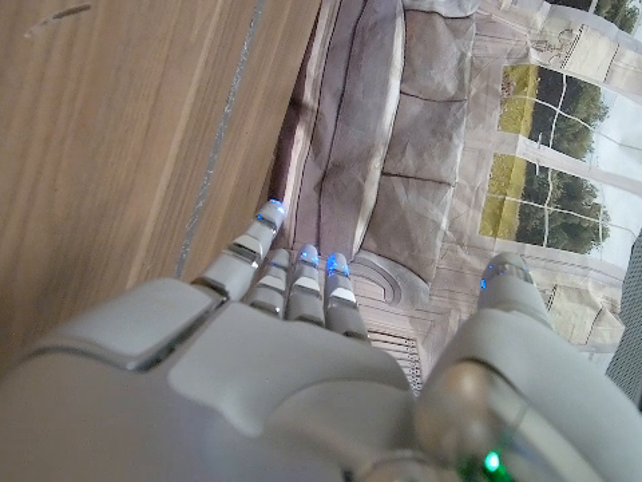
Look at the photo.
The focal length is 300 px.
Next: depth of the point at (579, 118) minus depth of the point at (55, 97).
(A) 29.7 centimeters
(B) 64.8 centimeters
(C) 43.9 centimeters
C
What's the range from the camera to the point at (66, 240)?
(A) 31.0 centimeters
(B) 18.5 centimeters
B
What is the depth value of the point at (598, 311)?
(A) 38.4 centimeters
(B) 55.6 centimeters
B
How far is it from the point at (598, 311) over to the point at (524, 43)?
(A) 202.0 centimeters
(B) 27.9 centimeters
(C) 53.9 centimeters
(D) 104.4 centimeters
C
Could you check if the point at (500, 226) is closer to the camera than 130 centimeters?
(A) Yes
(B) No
A
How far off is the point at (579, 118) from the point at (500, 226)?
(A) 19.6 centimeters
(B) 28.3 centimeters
B
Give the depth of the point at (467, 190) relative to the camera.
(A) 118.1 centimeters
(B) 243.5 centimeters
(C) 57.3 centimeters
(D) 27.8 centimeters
C
